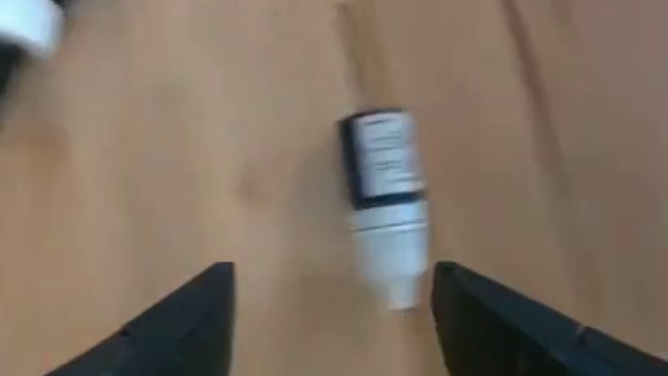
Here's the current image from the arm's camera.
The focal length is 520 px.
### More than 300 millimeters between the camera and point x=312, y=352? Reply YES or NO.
NO

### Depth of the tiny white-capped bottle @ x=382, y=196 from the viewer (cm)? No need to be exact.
13 centimeters

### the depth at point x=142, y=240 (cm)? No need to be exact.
15 centimeters

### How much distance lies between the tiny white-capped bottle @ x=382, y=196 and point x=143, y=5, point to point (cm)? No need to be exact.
10 centimeters

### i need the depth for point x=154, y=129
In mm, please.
153 millimeters

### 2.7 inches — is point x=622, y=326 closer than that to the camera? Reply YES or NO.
NO

